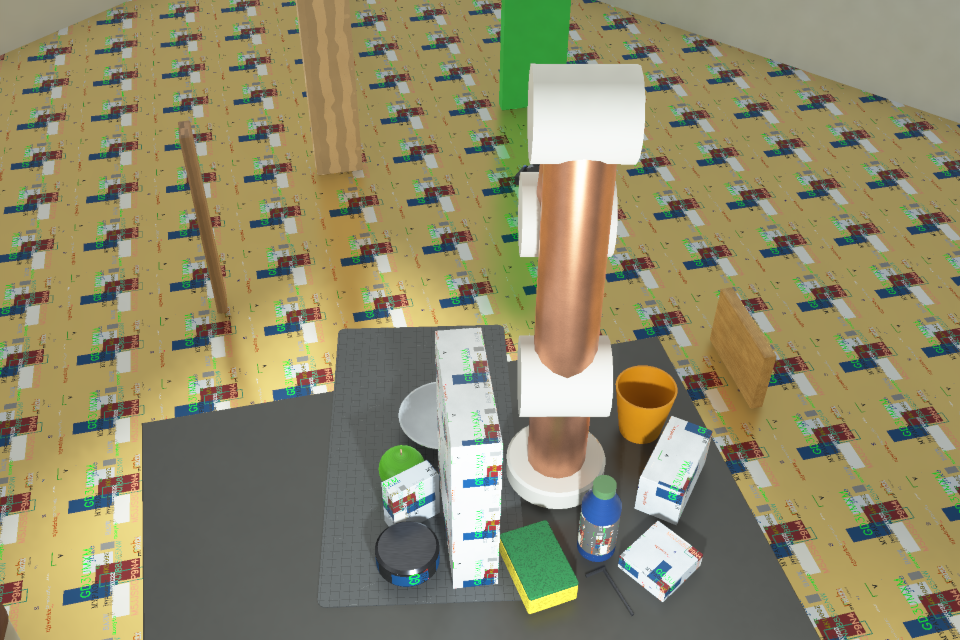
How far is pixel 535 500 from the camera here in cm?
144.0

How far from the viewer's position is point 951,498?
265.2 centimetres

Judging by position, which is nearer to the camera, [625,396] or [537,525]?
[537,525]

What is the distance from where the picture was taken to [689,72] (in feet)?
13.96

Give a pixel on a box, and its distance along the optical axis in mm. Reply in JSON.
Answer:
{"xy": [660, 560], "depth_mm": 1355}

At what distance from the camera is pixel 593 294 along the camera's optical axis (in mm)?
1239

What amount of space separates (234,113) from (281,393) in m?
1.53

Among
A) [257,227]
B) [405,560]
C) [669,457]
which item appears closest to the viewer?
[405,560]

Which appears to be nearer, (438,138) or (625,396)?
(625,396)

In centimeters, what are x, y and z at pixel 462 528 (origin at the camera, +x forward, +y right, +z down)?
(126.3, -2.1, 25.5)

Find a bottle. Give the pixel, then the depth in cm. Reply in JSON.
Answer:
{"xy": [599, 520], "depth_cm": 132.3}

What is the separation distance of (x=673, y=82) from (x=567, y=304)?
3.18m

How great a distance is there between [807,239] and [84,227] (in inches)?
95.20

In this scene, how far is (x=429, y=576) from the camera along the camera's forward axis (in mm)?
1353

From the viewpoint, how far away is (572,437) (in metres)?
1.39

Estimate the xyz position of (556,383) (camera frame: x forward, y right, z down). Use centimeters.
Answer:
(131.0, 9.7, 8.1)

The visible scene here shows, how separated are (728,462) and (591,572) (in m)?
1.46

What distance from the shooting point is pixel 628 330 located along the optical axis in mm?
3106

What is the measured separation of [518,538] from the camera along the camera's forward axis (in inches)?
53.73
